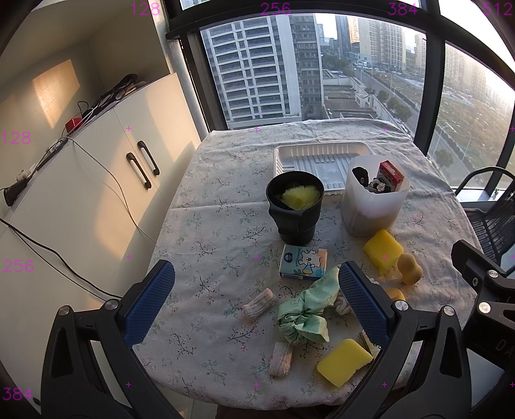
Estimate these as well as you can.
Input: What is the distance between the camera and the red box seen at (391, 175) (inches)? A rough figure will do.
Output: 11
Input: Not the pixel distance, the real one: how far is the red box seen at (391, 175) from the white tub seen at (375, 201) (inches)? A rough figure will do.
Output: 3
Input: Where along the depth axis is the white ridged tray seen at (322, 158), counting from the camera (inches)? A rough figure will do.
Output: 21
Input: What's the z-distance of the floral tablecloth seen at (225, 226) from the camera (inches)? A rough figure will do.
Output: 17
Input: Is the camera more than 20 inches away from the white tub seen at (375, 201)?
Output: no
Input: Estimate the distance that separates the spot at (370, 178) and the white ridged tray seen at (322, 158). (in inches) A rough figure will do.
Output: 8
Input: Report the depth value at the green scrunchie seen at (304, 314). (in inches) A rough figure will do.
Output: 10
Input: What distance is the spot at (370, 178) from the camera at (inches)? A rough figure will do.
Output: 14
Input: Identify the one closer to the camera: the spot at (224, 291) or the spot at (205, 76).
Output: spot at (224, 291)
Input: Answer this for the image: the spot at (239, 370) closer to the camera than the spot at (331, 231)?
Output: yes
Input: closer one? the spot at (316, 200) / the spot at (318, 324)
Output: spot at (318, 324)
